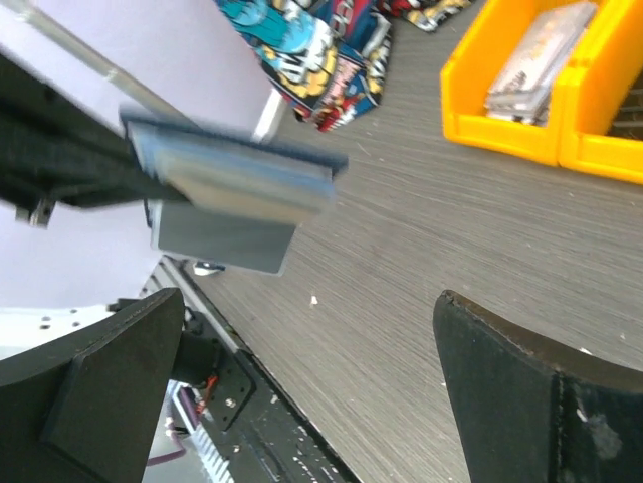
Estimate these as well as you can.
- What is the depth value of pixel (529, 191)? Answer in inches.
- ~15.2 in
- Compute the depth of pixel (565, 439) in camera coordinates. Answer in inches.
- ~2.9 in
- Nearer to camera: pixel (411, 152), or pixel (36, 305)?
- Pixel (411, 152)
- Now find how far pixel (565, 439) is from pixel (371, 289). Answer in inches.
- ~15.2 in
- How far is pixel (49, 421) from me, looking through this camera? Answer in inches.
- ~2.9 in
